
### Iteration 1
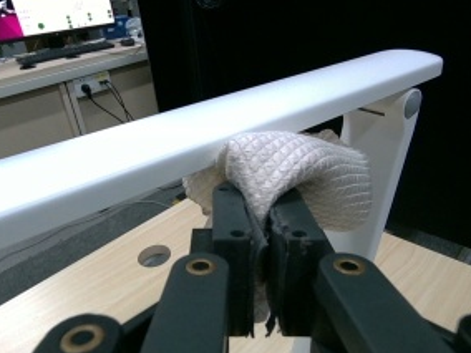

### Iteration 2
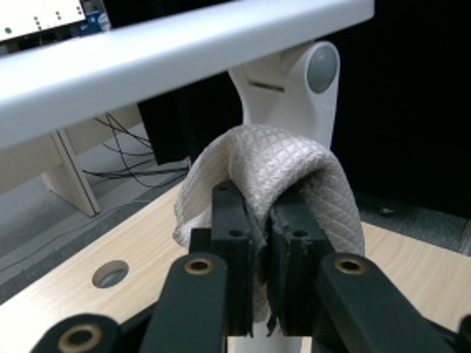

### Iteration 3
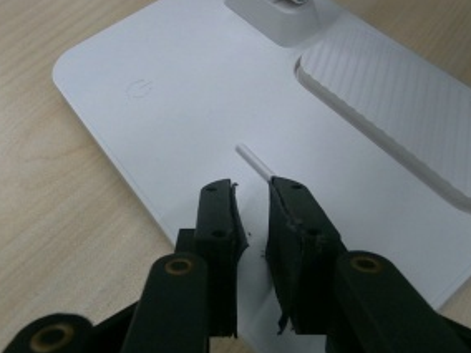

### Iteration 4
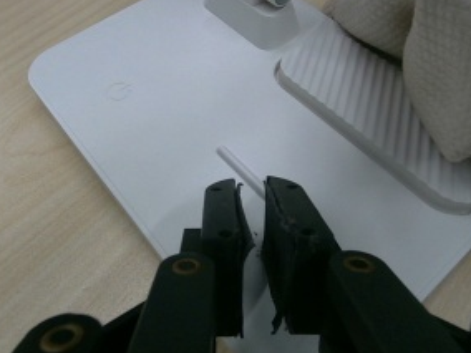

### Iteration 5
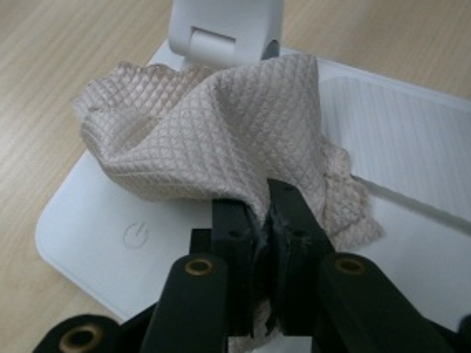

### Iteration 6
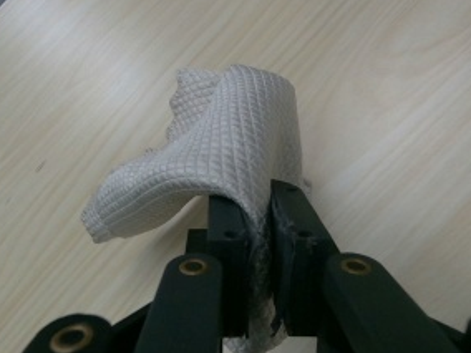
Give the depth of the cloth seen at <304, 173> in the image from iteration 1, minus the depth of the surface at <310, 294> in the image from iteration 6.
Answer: 0.027 m
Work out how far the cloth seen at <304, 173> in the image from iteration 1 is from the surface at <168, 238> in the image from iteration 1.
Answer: 0.495 m
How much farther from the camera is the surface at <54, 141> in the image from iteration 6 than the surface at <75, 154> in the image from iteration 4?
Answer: 0.101 m
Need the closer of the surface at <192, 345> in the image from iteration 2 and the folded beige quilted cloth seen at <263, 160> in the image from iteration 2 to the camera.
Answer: the surface at <192, 345> in the image from iteration 2
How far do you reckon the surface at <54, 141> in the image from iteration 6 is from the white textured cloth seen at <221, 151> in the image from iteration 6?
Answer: 0.197 m
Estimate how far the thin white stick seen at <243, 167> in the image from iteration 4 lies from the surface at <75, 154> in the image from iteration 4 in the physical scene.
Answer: 0.071 m
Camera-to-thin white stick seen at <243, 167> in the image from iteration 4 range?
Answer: 0.128 m
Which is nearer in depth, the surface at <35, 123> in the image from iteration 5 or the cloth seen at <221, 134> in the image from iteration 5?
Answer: the cloth seen at <221, 134> in the image from iteration 5
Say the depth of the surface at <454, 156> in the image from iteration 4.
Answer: 0.121 m
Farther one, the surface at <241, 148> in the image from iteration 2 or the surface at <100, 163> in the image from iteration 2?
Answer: the surface at <100, 163> in the image from iteration 2
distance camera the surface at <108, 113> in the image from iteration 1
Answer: 1.705 m
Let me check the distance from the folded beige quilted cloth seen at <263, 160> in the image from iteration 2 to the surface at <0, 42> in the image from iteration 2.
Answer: 1.969 m
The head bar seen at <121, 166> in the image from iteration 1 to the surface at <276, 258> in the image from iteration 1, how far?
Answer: 0.052 m
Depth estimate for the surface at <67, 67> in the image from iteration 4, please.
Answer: 0.153 m
